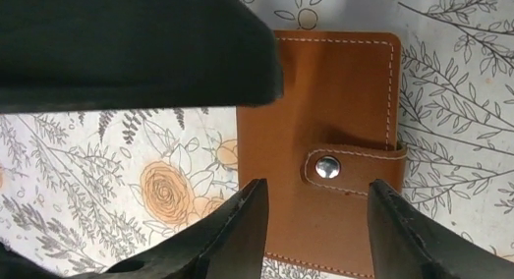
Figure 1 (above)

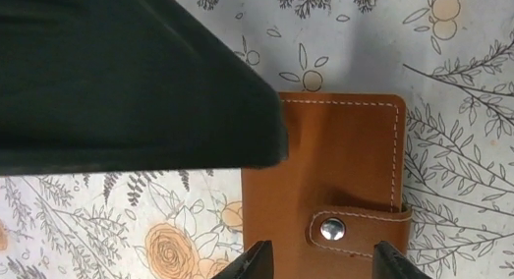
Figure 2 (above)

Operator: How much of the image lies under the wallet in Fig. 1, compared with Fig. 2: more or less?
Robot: more
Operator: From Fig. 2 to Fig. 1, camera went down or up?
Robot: down
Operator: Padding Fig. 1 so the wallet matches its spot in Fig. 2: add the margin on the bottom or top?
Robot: top
